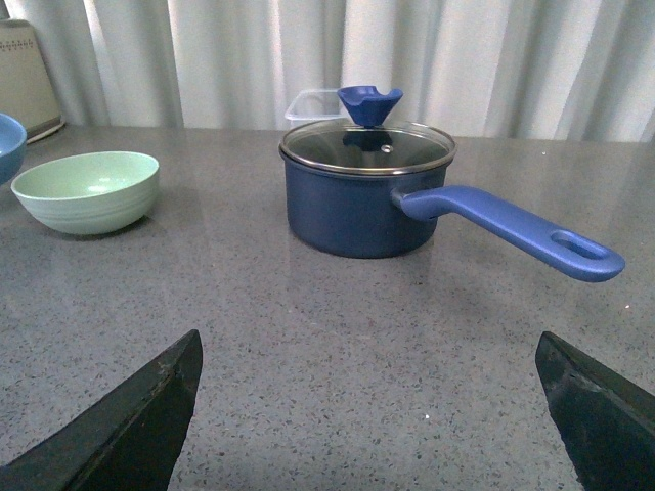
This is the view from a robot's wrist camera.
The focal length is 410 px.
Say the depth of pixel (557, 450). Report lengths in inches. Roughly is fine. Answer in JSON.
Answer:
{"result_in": 9}
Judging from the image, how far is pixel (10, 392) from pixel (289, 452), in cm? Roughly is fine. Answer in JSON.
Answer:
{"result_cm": 18}
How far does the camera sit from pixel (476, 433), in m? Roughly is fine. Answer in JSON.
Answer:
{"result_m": 0.23}
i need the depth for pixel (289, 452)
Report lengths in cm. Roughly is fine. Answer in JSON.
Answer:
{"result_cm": 22}
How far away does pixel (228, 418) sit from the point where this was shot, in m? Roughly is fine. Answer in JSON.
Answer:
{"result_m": 0.24}
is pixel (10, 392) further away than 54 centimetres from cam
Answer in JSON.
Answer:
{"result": false}
